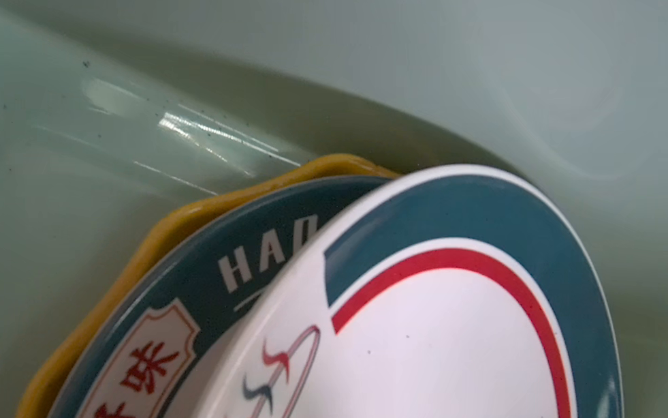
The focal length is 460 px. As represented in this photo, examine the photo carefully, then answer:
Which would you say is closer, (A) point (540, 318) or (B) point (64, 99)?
(B) point (64, 99)

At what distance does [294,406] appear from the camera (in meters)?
0.10

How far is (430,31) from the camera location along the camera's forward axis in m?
0.08

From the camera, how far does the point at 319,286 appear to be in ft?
0.31

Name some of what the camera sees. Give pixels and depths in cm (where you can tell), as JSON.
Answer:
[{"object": "dark lettered-rim plate", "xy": [199, 301]}, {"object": "yellow scalloped plate", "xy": [34, 415]}, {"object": "teal-banded white plate", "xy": [425, 379], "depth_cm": 12.9}]

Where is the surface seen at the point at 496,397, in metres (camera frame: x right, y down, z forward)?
(0.052, 0.058, 0.151)

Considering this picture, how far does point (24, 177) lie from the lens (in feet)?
0.37

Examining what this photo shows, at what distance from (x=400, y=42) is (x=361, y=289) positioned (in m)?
0.05

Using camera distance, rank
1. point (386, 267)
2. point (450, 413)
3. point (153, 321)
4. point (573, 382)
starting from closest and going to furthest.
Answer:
1. point (153, 321)
2. point (386, 267)
3. point (450, 413)
4. point (573, 382)

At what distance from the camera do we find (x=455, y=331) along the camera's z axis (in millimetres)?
135

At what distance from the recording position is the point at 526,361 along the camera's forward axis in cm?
15.7

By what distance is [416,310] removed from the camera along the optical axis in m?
0.12

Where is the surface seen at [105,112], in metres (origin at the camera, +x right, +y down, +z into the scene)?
(-0.063, -0.025, 0.123)

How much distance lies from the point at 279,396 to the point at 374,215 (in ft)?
0.13

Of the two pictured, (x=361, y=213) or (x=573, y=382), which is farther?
(x=573, y=382)

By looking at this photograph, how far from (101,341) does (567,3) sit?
0.10m

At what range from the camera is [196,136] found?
0.443ft

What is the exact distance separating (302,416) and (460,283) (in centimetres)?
5.9
